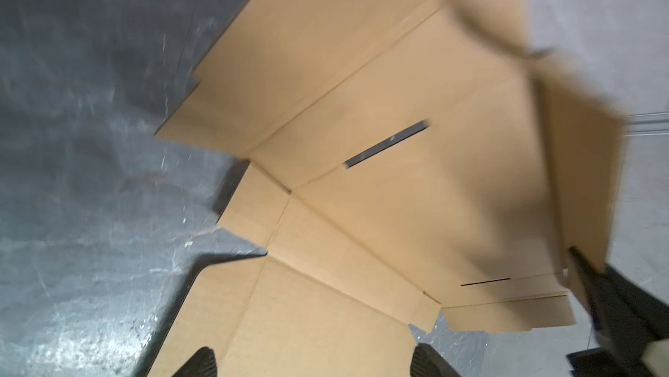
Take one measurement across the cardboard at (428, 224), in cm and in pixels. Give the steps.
Actual span ≈ 25.7 cm
Endpoints: (218, 223), (610, 226)
Apparent span = √((610 - 218)² + (226 - 223)²) = 392 px
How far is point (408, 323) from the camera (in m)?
0.371
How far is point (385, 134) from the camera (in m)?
0.155
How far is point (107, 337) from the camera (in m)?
0.147
